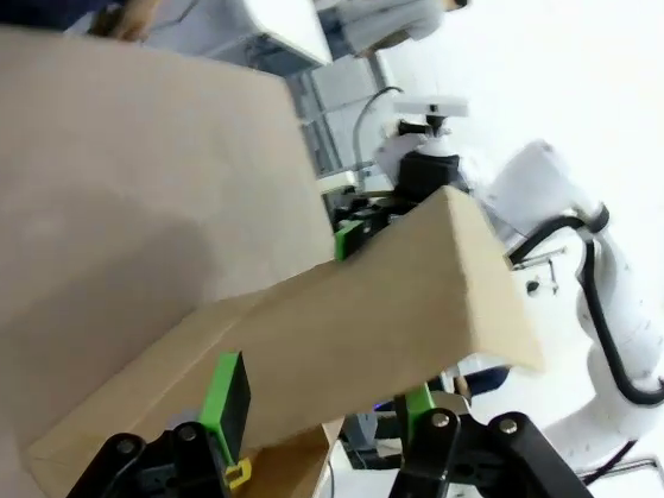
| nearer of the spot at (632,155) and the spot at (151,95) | The spot at (151,95). |
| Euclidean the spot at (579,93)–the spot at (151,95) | 3.88 m. |
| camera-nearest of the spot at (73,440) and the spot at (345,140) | The spot at (73,440). |
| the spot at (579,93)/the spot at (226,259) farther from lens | The spot at (579,93). |
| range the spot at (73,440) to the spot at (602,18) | 4.36 m. |
